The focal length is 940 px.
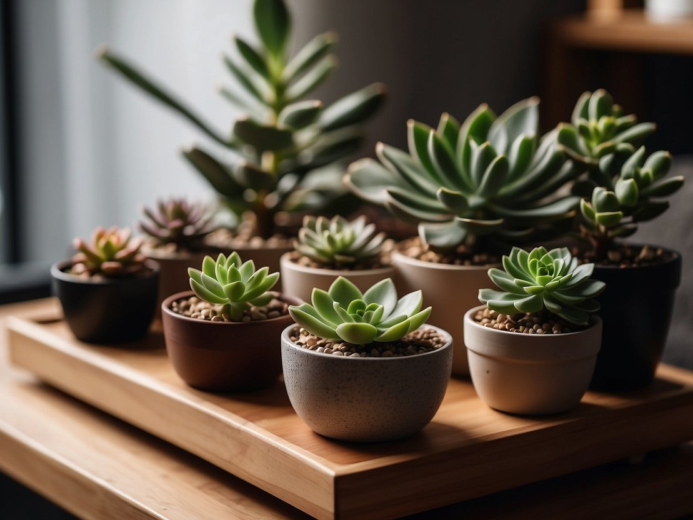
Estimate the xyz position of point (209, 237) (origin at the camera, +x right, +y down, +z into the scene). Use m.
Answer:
(-0.16, -0.03, 1.11)

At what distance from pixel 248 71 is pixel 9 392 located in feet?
1.55

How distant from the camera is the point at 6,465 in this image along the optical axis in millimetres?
955

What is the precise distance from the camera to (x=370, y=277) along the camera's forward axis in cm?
89

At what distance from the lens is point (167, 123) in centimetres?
171

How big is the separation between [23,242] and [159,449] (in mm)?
1216

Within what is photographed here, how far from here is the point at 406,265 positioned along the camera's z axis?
90 cm

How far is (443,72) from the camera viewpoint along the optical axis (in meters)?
1.56

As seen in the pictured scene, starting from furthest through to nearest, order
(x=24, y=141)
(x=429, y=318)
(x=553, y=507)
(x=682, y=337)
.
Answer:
(x=24, y=141) > (x=682, y=337) > (x=429, y=318) > (x=553, y=507)

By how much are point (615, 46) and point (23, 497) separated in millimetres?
1219

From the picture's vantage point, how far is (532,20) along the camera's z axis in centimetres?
168

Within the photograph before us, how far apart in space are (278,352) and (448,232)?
7.8 inches

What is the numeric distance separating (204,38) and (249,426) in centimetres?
100

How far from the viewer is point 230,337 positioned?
80 centimetres

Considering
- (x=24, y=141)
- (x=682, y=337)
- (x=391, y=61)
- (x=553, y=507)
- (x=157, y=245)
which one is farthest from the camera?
(x=24, y=141)

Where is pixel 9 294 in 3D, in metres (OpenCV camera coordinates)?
(-0.53, 0.05, 1.47)

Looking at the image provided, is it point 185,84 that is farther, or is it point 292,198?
point 185,84

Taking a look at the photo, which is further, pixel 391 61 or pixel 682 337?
pixel 391 61

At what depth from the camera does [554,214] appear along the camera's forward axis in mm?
853

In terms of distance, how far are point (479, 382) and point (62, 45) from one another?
1.38 metres

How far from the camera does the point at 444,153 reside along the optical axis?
84 centimetres

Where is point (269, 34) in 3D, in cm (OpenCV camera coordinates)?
(-9, -26, 108)

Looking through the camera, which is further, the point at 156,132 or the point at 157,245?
the point at 156,132
